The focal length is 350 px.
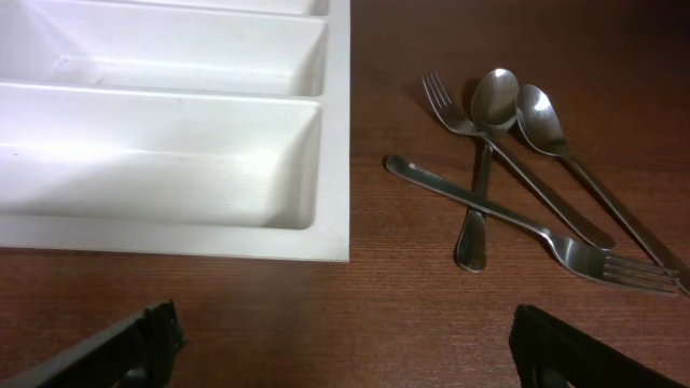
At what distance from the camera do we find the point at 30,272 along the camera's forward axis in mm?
196

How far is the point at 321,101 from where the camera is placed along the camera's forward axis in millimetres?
220

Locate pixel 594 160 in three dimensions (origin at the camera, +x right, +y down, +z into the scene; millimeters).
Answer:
(209, -27, 286)

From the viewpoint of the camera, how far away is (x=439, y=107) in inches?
12.06

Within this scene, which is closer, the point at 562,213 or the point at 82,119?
the point at 82,119

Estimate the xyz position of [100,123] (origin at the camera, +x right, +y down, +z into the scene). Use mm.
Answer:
(-159, -46, 229)

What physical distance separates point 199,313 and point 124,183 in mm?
107

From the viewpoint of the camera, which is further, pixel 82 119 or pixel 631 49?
pixel 631 49

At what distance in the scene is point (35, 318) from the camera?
0.183m

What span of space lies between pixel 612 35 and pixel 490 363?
43.3 cm

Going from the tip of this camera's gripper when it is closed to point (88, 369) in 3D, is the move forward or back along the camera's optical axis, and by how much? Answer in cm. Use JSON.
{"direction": "back", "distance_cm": 3.2}

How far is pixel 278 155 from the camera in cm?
24.7

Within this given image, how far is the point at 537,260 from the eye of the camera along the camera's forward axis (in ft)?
0.746

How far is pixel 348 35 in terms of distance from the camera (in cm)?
26.3

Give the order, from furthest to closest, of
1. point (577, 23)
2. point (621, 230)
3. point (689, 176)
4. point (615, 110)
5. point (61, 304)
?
point (577, 23), point (615, 110), point (689, 176), point (621, 230), point (61, 304)

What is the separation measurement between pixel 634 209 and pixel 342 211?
0.235 m

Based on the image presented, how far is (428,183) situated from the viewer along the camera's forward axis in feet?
0.837

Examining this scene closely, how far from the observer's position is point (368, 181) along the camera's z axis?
25.3 centimetres

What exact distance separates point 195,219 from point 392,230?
0.418 feet

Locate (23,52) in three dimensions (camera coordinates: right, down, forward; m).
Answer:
(-0.248, -0.109, 0.270)

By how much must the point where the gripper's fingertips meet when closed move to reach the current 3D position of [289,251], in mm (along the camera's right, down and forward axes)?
(-24, -8, 65)

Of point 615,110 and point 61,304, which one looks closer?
point 61,304

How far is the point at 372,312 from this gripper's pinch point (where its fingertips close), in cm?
11.1

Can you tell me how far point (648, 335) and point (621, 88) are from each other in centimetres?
25.8

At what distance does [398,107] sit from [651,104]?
25.6 centimetres

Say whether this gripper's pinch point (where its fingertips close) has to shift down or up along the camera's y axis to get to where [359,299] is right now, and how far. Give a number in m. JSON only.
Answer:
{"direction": "down", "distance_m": 0.027}

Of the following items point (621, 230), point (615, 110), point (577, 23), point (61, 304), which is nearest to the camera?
point (61, 304)
